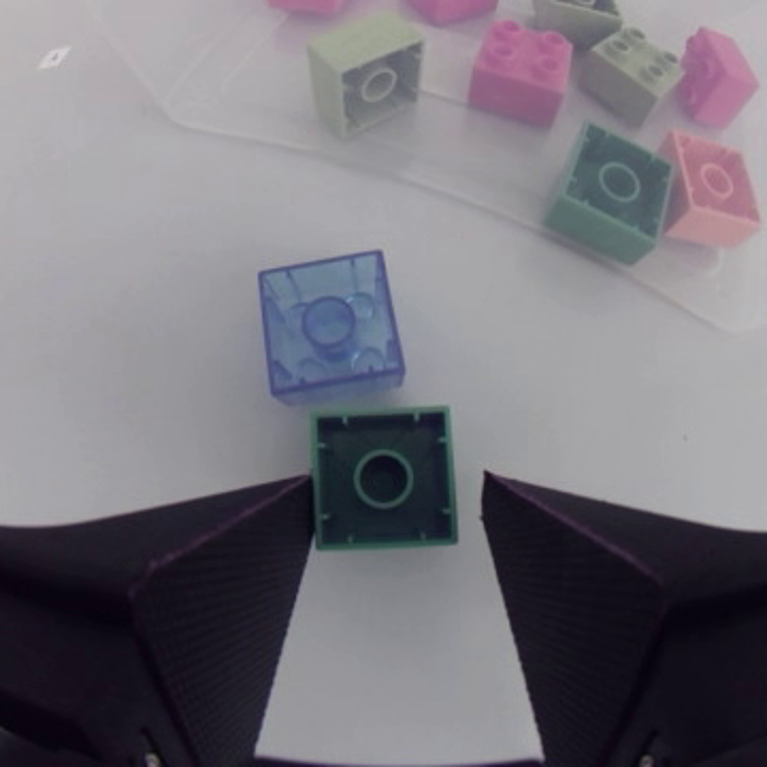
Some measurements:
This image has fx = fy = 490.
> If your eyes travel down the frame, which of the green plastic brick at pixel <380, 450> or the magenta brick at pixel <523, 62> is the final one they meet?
the green plastic brick
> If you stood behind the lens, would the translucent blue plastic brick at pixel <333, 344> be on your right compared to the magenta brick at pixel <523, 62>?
no
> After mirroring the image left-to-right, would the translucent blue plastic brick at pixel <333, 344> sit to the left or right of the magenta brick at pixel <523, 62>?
right
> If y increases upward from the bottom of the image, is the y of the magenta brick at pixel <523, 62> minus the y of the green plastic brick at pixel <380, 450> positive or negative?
positive
